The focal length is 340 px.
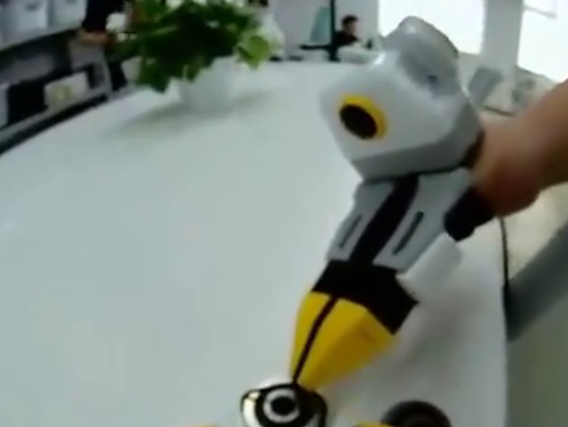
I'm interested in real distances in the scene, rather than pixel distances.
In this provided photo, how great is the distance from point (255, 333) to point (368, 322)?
3.89 inches

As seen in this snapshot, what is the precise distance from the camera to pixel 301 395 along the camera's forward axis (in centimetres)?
15.6

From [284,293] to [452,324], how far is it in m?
0.129

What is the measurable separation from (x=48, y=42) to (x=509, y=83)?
5158 mm

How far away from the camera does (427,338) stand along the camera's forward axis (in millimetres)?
206

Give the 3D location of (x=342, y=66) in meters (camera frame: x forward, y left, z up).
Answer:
(1.528, -0.279, 0.724)

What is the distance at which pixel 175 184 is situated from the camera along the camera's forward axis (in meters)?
0.422

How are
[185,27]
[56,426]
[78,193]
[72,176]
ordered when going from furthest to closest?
[185,27] > [72,176] > [78,193] > [56,426]

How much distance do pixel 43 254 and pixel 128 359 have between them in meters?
0.202

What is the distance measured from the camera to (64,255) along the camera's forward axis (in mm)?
300

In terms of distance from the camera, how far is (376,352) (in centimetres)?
14.6

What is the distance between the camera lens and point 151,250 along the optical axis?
0.301 meters

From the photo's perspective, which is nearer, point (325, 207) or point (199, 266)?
point (199, 266)

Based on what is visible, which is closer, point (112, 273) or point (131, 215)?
point (112, 273)

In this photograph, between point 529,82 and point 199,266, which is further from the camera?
point 529,82

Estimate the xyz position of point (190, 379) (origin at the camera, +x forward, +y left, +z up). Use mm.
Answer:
(184, 58, -100)

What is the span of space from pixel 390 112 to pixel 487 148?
69mm

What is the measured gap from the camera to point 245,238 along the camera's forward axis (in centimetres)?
31.2

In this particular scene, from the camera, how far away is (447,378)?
0.177m

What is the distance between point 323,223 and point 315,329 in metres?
0.179

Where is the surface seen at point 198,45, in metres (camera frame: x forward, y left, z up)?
(0.646, 0.178, 0.364)

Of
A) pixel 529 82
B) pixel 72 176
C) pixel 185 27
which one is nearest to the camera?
pixel 72 176

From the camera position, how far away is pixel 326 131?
0.583 m
